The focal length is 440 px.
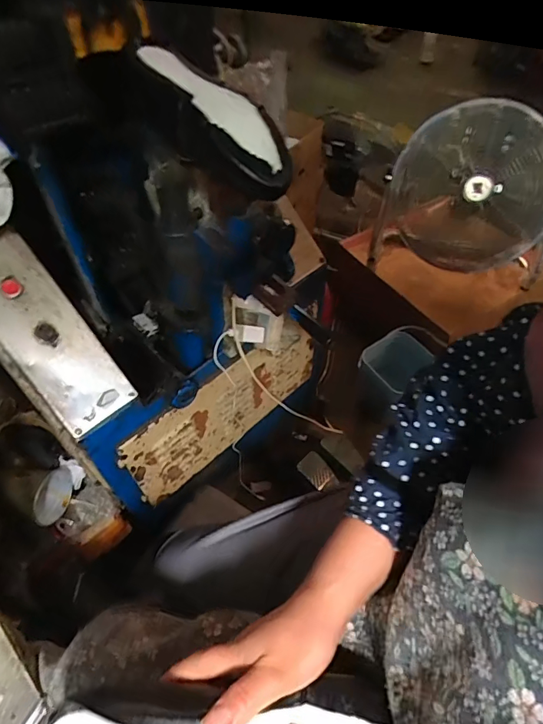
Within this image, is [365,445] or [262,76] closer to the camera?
[262,76]

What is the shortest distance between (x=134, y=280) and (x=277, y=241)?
2.298 feet

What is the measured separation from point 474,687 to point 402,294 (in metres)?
1.506

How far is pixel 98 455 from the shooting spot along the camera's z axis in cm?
82.7

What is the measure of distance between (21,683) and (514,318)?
1.878 ft

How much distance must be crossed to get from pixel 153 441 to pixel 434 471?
65.4 centimetres

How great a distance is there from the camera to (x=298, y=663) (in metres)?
0.325

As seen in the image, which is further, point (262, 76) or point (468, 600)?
point (262, 76)

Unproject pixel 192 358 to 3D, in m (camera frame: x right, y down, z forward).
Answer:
(-0.183, -0.008, 1.033)

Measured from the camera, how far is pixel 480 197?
1.464m

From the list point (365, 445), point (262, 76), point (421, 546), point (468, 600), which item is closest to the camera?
point (468, 600)

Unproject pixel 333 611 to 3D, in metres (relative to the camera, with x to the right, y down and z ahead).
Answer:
(0.048, 0.194, 0.344)

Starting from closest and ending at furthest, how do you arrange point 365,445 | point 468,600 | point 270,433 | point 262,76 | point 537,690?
point 537,690 < point 468,600 < point 262,76 < point 270,433 < point 365,445

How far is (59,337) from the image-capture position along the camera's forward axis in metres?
0.769

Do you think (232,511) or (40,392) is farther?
(232,511)

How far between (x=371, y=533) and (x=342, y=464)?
100.3 cm

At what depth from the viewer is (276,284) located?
65.5cm

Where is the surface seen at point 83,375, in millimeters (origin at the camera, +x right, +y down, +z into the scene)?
(-329, 23, 778)

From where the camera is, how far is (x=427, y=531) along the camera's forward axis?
0.300m

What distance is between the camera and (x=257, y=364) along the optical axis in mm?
1050

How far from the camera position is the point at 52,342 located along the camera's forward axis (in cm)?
76.2

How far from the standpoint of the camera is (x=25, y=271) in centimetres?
75.8

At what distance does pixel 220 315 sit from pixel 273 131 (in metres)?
0.421
